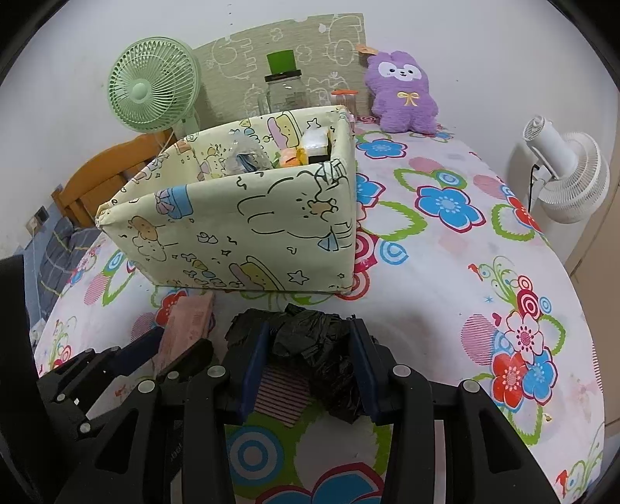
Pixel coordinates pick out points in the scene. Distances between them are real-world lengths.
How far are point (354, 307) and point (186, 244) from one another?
0.406 ft

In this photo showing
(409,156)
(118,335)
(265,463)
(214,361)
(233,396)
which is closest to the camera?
(233,396)

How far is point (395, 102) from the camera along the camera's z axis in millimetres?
351

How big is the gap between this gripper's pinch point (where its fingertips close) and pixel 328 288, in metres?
0.040

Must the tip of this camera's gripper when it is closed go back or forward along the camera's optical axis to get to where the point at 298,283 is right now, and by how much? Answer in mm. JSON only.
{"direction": "forward", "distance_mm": 31}

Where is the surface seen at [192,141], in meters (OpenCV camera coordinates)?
(-0.138, -0.147, 0.232)

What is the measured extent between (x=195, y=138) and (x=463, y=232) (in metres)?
0.306

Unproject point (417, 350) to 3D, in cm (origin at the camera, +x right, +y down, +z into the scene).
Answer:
(6.9, 5.4, 13.3)

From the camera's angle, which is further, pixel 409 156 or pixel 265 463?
pixel 409 156

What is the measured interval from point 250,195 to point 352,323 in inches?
3.16

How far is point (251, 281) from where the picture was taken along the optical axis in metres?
0.167

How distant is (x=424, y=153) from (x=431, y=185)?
0.107 meters

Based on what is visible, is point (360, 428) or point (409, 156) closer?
point (360, 428)

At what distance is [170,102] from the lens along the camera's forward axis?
0.312 m

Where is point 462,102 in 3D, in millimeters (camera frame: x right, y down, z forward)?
(398, -418, 408)

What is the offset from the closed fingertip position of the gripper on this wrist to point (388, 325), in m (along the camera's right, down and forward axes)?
(0.052, 0.003, 0.020)

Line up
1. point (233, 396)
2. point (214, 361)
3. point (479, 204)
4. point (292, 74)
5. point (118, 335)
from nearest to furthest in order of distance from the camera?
point (233, 396) → point (214, 361) → point (118, 335) → point (479, 204) → point (292, 74)

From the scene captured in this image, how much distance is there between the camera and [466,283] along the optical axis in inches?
6.15

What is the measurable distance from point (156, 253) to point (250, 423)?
0.450ft

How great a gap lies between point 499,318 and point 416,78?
0.463 m

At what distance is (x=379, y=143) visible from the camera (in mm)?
354

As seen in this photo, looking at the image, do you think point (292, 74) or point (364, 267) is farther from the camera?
point (292, 74)

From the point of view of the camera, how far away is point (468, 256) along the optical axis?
173 mm

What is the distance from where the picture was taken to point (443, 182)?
0.252m

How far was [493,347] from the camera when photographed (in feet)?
0.389

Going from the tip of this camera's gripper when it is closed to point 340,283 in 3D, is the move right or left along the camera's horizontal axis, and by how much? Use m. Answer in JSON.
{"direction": "right", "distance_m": 0.020}

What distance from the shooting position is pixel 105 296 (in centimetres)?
21.8
